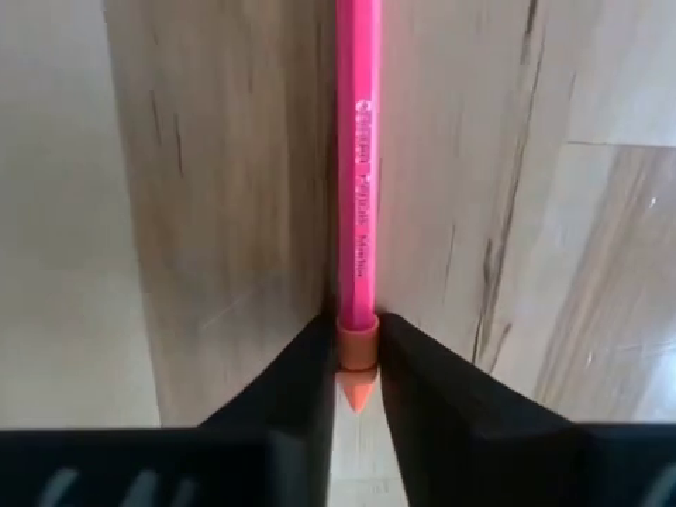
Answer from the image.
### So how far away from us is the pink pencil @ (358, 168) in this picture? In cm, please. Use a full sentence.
The range from the camera to the pink pencil @ (358, 168) is 8.7 centimetres.

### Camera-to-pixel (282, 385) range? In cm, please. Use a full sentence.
The distance from the camera to pixel (282, 385) is 7.0 centimetres.

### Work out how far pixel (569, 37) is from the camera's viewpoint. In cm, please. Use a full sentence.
Measured from the camera, pixel (569, 37) is 8.5 centimetres away.

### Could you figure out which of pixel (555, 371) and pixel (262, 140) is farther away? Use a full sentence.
Comparing how far pixel (555, 371) and pixel (262, 140) are from the camera, the farther is pixel (555, 371).

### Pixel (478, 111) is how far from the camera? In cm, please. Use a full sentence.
The estimated depth of pixel (478, 111) from the camera is 9.0 centimetres.

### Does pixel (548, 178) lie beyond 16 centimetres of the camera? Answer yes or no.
no

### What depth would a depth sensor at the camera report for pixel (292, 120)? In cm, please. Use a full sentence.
The camera is separated from pixel (292, 120) by 8.7 centimetres.

